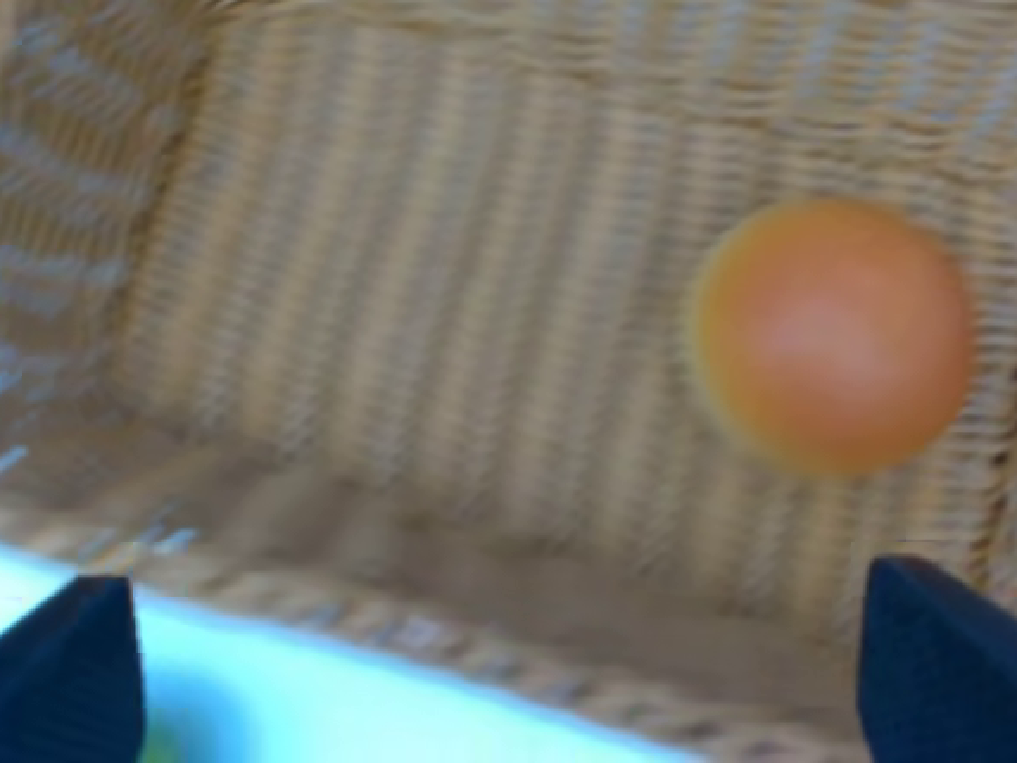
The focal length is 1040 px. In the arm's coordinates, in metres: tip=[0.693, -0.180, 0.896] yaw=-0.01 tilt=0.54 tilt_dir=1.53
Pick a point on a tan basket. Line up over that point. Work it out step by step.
Tan basket: pixel (313, 235)
Spot straight below the gripper: (471, 561)
Error right in the image ≈ -0.044 m
Error up in the image ≈ 0.093 m
Image right, in the arm's axes = (cos(yaw), sin(yaw)) = (cos(-0.01), sin(-0.01)) = (1.000, -0.010)
Image up, in the arm's axes = (-sin(yaw), cos(yaw)) = (0.010, 1.000)
Move = error right × image right + error up × image up = -0.044 × (1.000, -0.010) + 0.093 × (0.010, 1.000) = (-0.043, 0.093) m
Goal = tip + move = (0.693, -0.180) + (-0.043, 0.093) = (0.650, -0.087) m
Length of the move = √((-0.043)² + 0.093²) = 0.102 m
Lined up to begin with (within 0.02 m)? 0.102 ≥ 0.02, so no
